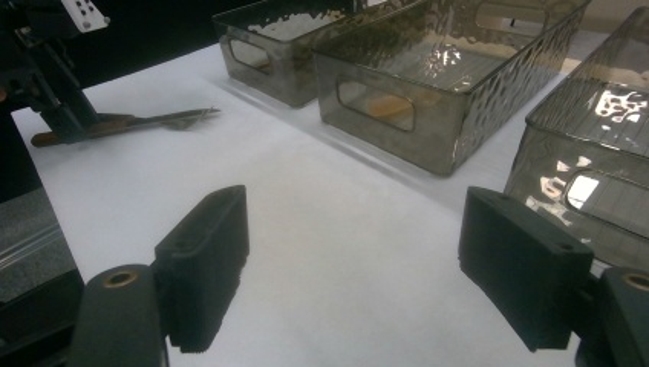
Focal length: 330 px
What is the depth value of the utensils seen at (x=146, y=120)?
The depth is 377 mm.
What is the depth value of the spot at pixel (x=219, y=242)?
The depth is 76 mm.
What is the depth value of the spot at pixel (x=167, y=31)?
The depth is 894 mm.
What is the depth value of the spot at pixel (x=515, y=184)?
The depth is 218 mm.
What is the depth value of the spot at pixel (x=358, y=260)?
The depth is 223 mm.
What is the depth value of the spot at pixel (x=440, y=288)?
The depth is 203 mm.
